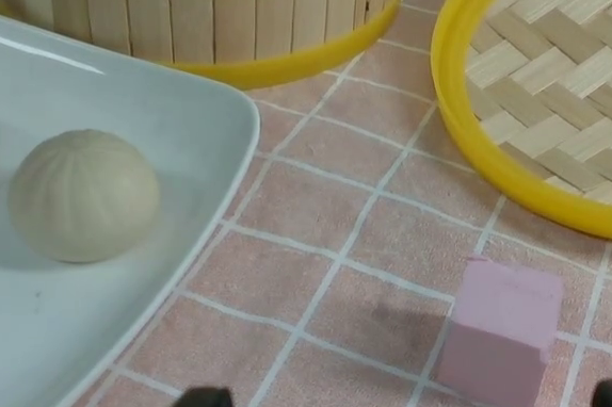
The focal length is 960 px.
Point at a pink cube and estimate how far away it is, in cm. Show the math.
Location: (505, 313)
Endpoints: (483, 401), (518, 267)
Size in pixels = √((518 - 483)² + (401 - 267)²) = 138 px
Real size ≈ 4.7 cm
Distance = focal length · real size / size in pixels = 960 · 4.7 / 138 = 32.7 cm
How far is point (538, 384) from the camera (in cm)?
31.7
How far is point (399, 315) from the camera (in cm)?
35.9
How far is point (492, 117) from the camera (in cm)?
44.9
